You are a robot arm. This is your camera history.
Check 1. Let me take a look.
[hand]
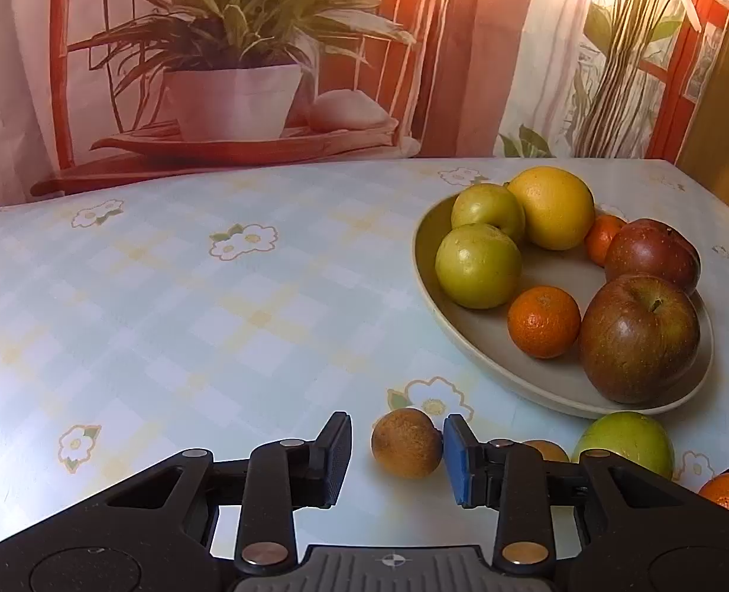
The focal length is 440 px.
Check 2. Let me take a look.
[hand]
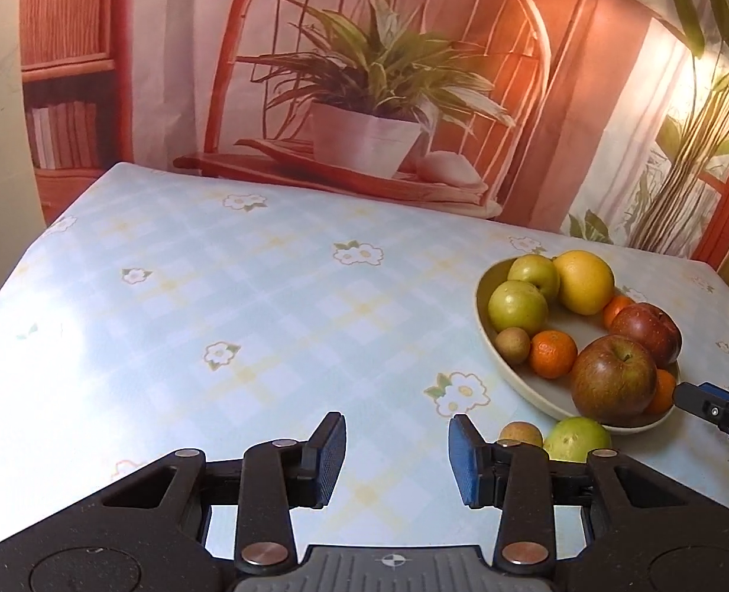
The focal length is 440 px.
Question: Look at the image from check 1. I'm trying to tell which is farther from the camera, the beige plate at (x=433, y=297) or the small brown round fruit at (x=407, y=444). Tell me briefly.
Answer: Farther: the beige plate

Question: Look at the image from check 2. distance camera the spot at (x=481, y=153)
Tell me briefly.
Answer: Approximately 54.6 centimeters.

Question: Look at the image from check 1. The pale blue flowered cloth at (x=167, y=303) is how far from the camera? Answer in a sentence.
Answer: It's 23.0 centimeters away.

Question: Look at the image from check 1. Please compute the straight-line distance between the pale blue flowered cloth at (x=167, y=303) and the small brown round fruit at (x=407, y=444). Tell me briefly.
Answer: Approximately 15.8 centimeters.

